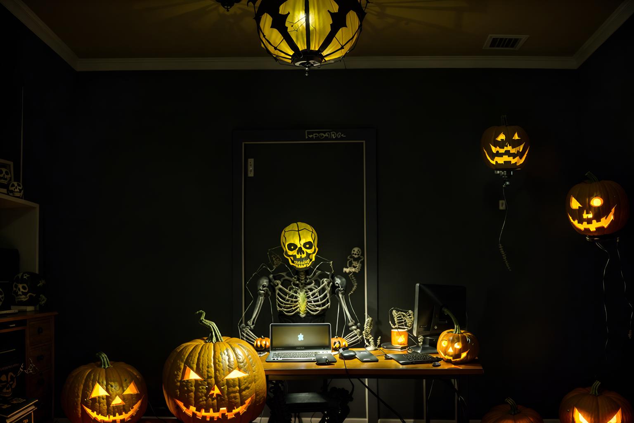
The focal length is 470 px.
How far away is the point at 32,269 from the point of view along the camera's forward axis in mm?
3072

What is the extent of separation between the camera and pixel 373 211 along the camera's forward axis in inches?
146

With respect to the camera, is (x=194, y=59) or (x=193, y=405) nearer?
(x=193, y=405)

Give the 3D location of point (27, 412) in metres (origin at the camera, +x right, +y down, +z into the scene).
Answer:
(-1.62, 1.13, 2.64)

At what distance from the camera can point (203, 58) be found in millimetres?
3814

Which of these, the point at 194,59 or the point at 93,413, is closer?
the point at 93,413

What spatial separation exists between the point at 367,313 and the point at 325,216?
83cm

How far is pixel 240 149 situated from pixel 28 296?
178cm

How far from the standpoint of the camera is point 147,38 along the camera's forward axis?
348cm

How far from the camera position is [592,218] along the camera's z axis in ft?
10.2

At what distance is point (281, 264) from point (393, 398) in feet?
4.42

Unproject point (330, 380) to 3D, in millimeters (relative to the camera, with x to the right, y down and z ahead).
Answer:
(100, 1298, 3631)

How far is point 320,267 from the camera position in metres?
3.73

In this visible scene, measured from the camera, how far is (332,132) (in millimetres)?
3766

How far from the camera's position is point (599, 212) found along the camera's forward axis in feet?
10.1

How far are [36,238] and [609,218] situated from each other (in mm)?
3730

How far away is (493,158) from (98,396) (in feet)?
10.2

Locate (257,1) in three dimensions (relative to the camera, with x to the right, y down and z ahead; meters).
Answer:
(-0.39, -1.37, 3.07)

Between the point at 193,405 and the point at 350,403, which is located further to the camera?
the point at 350,403

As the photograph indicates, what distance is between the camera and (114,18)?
321cm

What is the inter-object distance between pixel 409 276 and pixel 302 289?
2.93 feet
